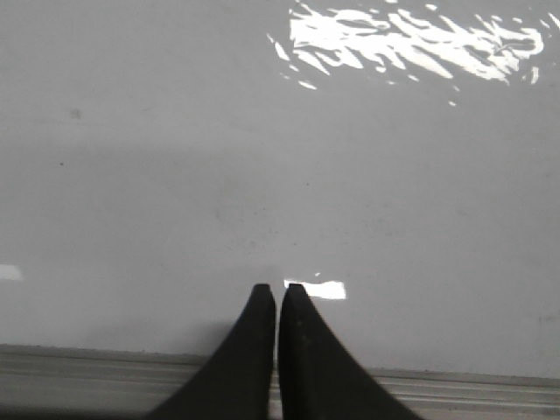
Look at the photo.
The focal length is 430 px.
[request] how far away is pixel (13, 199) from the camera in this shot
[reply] 15.5 centimetres
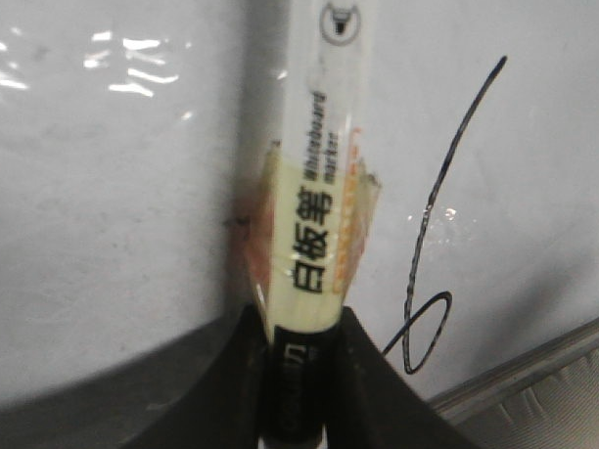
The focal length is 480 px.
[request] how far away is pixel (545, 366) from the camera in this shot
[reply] 25.3 centimetres
